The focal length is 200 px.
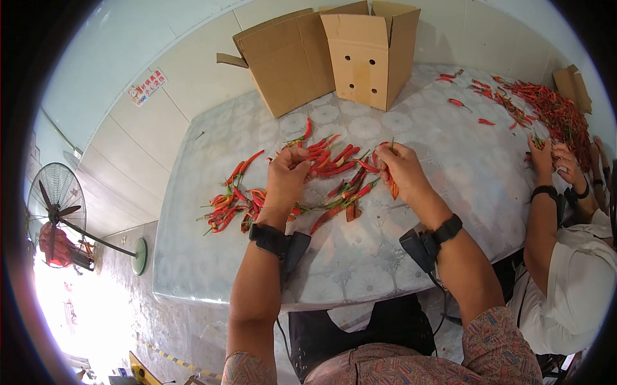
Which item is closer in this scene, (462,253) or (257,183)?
(462,253)

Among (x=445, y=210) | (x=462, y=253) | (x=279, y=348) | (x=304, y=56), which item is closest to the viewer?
(x=462, y=253)

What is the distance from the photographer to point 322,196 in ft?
1.24

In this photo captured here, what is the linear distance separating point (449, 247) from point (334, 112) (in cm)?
41.5

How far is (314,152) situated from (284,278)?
0.27 m

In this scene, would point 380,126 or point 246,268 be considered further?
point 380,126

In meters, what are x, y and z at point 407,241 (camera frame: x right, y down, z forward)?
(0.120, 0.056, 0.271)

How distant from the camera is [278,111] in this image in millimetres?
488

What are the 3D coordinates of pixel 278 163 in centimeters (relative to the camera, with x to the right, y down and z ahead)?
(-7.8, -6.7, 31.4)

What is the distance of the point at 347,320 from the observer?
0.89 m

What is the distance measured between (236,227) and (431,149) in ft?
1.50

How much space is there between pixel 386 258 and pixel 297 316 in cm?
35.3

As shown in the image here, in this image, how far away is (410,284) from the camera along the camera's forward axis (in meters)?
0.28

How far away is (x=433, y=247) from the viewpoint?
254 millimetres

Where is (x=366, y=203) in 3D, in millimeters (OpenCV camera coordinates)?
(75, -1, 357)

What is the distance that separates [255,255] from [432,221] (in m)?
0.27

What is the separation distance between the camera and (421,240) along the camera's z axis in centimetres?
26.1

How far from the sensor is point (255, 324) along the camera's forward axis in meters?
0.24

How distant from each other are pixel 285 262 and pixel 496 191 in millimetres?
448

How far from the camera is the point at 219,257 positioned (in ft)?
1.20

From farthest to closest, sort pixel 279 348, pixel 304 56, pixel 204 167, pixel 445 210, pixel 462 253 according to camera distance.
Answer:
1. pixel 279 348
2. pixel 204 167
3. pixel 304 56
4. pixel 445 210
5. pixel 462 253

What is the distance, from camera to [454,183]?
0.34 meters
